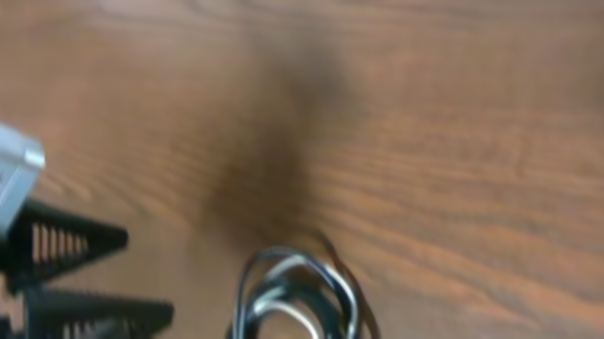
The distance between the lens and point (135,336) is 11.4 inches.
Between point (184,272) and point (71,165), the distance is 9.8 inches.
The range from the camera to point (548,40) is 12.2 inches.
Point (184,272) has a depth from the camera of 17.0 inches.
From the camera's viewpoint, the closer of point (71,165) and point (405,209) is point (405,209).
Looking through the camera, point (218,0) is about 21.5 inches away.
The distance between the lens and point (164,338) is 16.5 inches.
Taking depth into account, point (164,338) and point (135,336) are 5.4 inches apart.
